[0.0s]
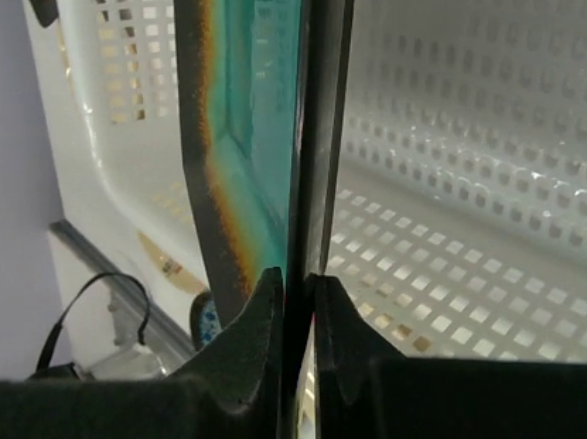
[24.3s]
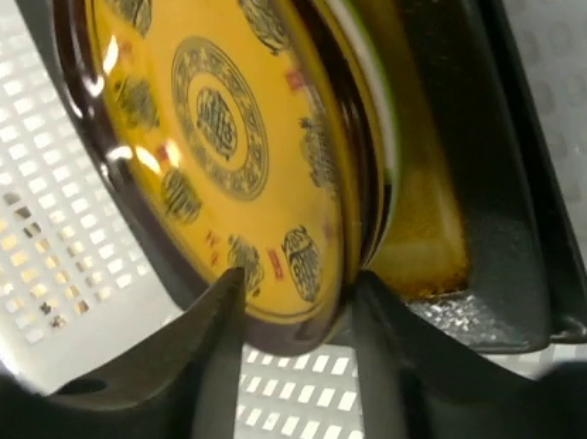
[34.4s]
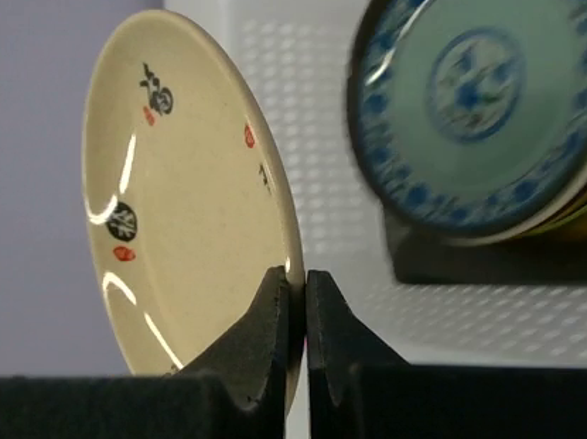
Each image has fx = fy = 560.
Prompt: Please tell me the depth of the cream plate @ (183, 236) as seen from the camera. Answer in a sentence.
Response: Its depth is about 214 mm.

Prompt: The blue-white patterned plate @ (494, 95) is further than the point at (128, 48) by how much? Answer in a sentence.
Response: That's about 45 mm.

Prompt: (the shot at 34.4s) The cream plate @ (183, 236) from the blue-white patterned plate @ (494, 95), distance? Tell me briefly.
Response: Around 150 mm, point to point.

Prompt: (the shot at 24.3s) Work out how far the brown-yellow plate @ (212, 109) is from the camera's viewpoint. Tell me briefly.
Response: Around 174 mm.

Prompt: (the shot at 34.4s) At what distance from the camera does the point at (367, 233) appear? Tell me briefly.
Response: Estimated at 382 mm.

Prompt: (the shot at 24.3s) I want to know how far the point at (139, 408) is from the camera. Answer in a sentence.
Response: The depth is 62 mm.

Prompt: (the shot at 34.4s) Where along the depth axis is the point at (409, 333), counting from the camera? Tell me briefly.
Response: 384 mm, roughly.

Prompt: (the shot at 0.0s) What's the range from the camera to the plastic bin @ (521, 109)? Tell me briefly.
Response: Roughly 241 mm from the viewpoint.

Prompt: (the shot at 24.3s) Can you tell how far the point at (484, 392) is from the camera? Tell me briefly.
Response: Roughly 68 mm.

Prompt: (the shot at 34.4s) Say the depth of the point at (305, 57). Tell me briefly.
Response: Roughly 378 mm.

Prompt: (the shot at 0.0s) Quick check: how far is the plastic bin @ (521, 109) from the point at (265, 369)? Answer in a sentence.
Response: I get 203 mm.

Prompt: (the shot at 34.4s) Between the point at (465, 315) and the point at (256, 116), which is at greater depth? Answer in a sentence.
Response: The farther one is the point at (465, 315).

